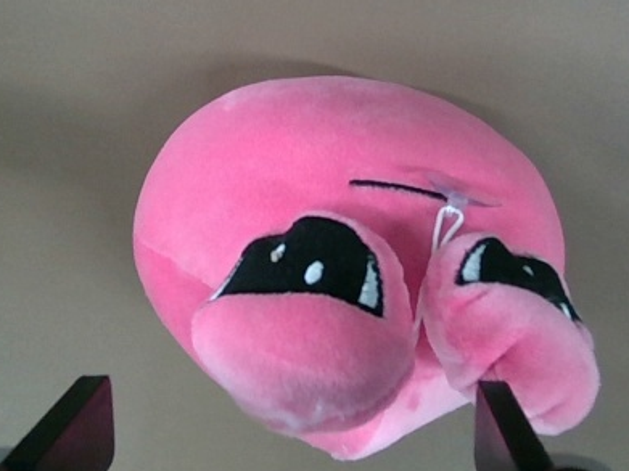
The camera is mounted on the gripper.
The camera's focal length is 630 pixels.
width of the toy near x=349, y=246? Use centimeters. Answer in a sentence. In reality, the toy near x=349, y=246 is 16.3 centimeters wide.
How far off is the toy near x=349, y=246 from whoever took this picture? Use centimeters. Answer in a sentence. Along the camera's viewing axis, the toy near x=349, y=246 is 17.0 centimeters out.
